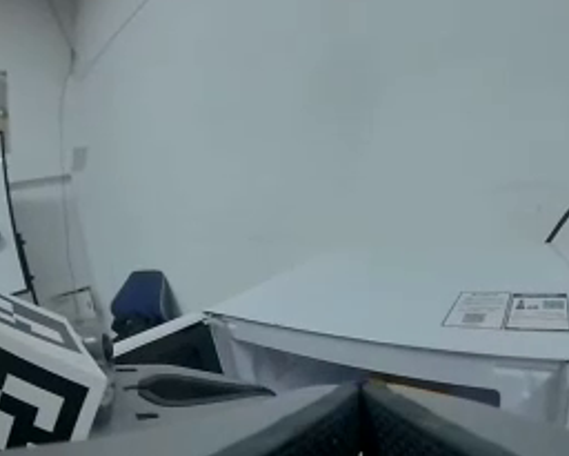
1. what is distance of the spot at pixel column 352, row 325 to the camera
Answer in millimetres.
About 265 millimetres from the camera.
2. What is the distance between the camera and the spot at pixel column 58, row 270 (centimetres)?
About 212.8 centimetres.
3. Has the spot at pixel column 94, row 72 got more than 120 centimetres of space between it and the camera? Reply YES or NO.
YES
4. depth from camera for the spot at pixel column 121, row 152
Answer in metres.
1.705 metres.
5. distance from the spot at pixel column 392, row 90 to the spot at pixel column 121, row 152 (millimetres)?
Approximately 1479 millimetres.
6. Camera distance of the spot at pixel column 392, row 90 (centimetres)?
I'd say 70.9 centimetres.
